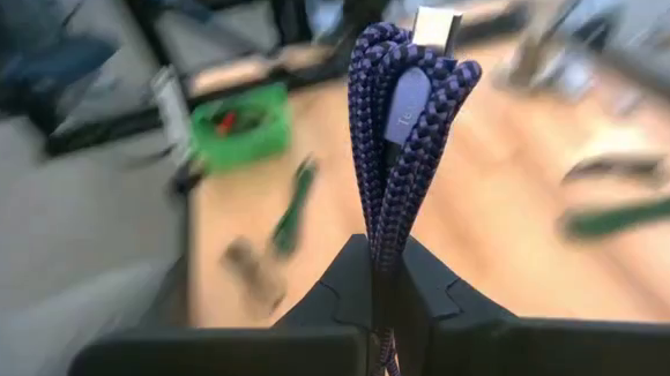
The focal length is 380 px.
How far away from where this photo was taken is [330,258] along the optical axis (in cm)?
45.7

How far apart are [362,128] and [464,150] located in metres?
0.500

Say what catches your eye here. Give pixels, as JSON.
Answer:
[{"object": "folded purple USB cable", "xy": [403, 127]}]

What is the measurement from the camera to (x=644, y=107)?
1.793 ft

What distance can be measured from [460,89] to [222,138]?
583 millimetres

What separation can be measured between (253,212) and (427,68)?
0.479m

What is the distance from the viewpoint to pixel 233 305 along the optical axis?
437 mm

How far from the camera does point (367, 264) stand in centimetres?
8.4

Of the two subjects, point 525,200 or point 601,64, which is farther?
point 601,64

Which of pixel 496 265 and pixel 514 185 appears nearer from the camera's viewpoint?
pixel 496 265

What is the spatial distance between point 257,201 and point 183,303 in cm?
17.1

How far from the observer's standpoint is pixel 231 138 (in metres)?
0.609

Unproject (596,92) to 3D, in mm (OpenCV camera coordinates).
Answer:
(419, -153, 586)

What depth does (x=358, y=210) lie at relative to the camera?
50.2cm

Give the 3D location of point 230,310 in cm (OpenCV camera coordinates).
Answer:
(-12.0, 14.2, 43.3)

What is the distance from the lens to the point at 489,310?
63 millimetres

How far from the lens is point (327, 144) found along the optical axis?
1.983 feet

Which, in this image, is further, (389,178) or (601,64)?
(601,64)
